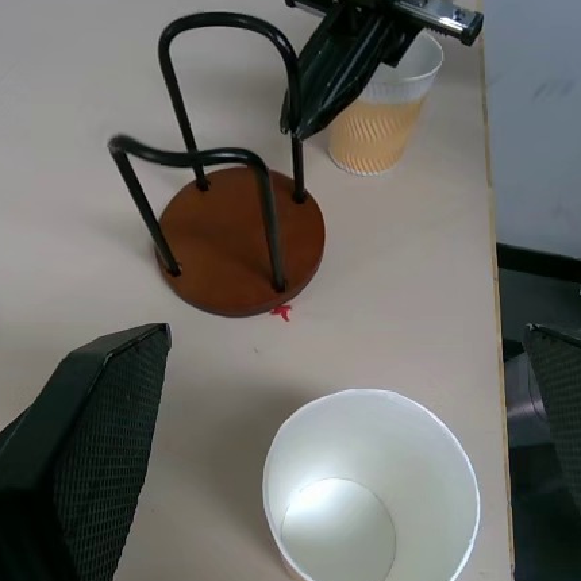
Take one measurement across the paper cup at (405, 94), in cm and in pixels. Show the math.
Actual size ≈ 9.8 cm
Edge pixels: (344, 168), (442, 50)
Size in the image = sqrt((442 - 344)^2 + (168 - 50)^2) = 153 px
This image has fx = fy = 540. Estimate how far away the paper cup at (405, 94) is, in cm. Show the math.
Distance from the camera = focal length * actual size / size in the image = 540 * 9.8 / 153 = 34.6 cm
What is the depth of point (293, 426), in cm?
20.0
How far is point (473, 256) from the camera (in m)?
0.350
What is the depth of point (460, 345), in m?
0.313
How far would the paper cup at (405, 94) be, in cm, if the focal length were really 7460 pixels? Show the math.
Distance from the camera = focal length * actual size / size in the image = 7460 * 9.8 / 153 = 477.8 cm
